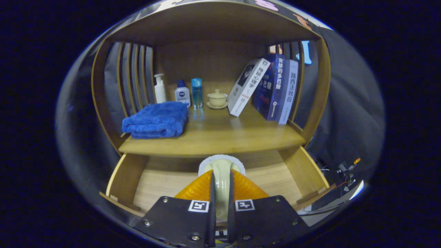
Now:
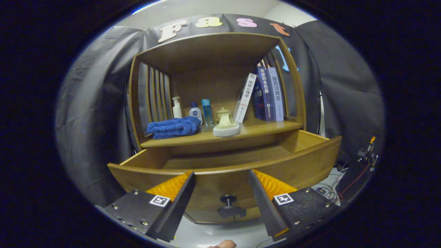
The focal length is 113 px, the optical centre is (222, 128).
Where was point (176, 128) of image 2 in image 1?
[157, 130]
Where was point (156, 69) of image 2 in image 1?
[135, 42]
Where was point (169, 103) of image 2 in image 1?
[150, 80]
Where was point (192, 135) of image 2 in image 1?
[178, 138]
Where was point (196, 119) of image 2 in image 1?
[182, 112]
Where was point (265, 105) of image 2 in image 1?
[271, 102]
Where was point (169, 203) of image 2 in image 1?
on the gripper
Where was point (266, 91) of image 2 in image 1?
[278, 87]
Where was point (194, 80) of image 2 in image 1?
[185, 52]
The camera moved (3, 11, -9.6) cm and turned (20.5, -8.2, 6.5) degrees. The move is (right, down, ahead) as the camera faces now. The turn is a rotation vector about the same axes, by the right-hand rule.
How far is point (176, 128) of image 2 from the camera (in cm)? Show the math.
Same point in image 1: (157, 130)
Lens distortion: too large to triangulate
Estimated depth: about 33.8 cm
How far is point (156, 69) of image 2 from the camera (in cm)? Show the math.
Same point in image 1: (135, 42)
Lens distortion: too large to triangulate
Estimated depth: about 41.1 cm
